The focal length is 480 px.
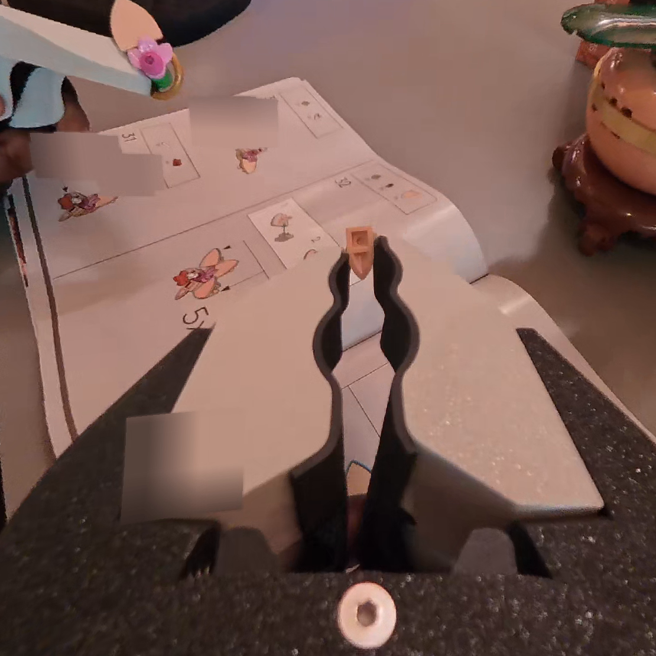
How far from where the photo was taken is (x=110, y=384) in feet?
0.62

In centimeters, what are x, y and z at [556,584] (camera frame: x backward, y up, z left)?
(-5.3, -2.8, -2.5)

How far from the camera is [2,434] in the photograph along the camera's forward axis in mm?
184

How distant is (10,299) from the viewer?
0.22 metres

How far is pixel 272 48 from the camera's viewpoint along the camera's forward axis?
32.9 centimetres

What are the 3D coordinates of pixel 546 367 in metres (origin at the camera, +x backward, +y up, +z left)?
(-0.083, -0.007, -0.040)

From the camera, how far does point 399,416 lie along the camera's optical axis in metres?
0.08

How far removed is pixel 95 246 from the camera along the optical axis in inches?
9.09

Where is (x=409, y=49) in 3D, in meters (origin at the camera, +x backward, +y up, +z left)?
(-0.320, 0.201, -0.061)

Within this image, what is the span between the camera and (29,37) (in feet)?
0.54

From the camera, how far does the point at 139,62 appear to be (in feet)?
0.56

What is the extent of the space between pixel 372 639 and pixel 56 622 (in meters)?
0.04

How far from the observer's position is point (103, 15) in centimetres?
33.2
